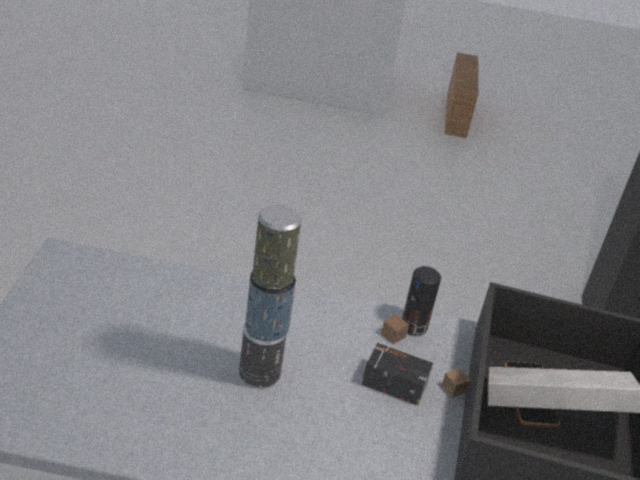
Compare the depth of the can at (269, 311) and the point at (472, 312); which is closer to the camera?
The can at (269, 311)
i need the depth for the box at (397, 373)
1.49 m
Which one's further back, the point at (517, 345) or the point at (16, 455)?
The point at (517, 345)
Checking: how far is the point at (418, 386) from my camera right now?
1.48 m
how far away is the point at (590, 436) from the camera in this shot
1.49 m
